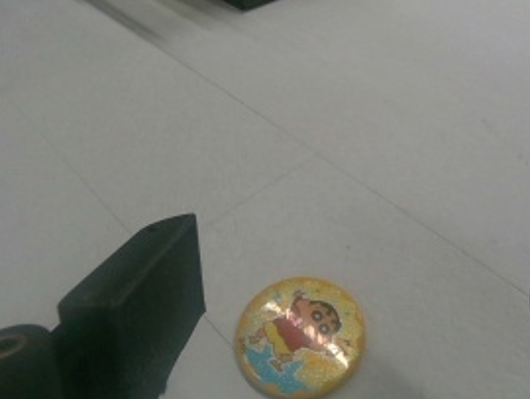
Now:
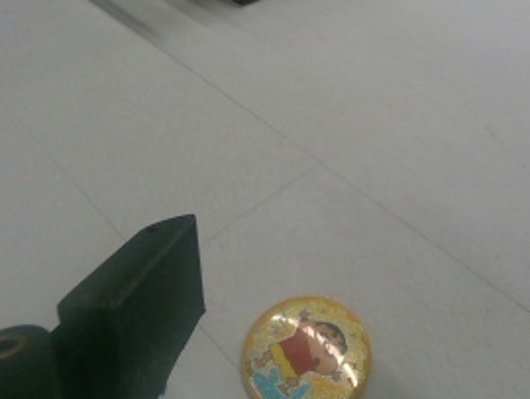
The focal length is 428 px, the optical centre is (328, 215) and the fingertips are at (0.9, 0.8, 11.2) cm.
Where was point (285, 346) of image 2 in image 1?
[279, 324]
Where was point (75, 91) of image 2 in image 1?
[80, 90]
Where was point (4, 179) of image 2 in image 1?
[9, 170]
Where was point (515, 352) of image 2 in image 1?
[511, 333]
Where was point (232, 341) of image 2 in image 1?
[227, 320]
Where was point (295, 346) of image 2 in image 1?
[289, 324]
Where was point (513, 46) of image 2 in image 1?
[512, 46]
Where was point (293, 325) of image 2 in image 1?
[287, 304]
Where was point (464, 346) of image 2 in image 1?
[459, 326]
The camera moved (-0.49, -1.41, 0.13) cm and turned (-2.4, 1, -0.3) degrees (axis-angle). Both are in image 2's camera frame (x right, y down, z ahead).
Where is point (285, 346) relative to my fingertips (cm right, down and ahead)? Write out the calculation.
Match in image 1: (279, 324)
Lens distortion: small
Without the rotation = (279, 324) rotated by (2.4, -1, 0.3) degrees = (271, 305)
Shift in y = 305 - 346 = -41 px
Pixels from centre = 305 - 215 = 90 px
Depth = (focal length * move down - pixels from centre * move ahead) / shift = (428 * (-1.41) - 90 * 0.13) / (-41) = (-603.48 - 11.7) / (-41) = -615.18 / (-41) = 15.0 cm
Right of the camera = (x - centre x) * depth / focal length = (285 - 328) * 15.0 / 428 = -1.5 cm
Down from the camera = (y - centre y) * depth / focal length = (346 - 215) * 15.0 / 428 = 4.6 cm
Offset = (right, down, depth) - fingertips = (-1.5, 4.6, 15.0) - (0.9, 0.8, 11.2) = (-2.4, 3.8, 3.8) cm
Between the fingers? no
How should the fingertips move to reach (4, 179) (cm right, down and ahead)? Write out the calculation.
Match in image 1: (9, 170)
Lens distortion: small
Without the rotation = (9, 170) rotated by (2.4, -1, 0.3) degrees = (-4, 149)
Shift in y = 149 - 179 = -30 px
Pixels from centre = 149 - 215 = -66 px
Depth = (focal length * move down - pixels from centre * move ahead) / shift = (428 * (-1.41) - (-66) * 0.13) / (-30) = (-603.48 - (-8.58)) / (-30) = -594.9 / (-30) = 19.8 cm
Right of the camera = (x - centre x) * depth / focal length = (4 - 328) * 19.8 / 428 = -15.0 cm
Down from the camera = (y - centre y) * depth / focal length = (179 - 215) * 19.8 / 428 = -1.7 cm
Offset = (right, down, depth) - fingertips = (-15.0, -1.7, 19.8) - (0.9, 0.8, 11.2) = (-15.9, -2.5, 8.6) cm
Between the fingers? no
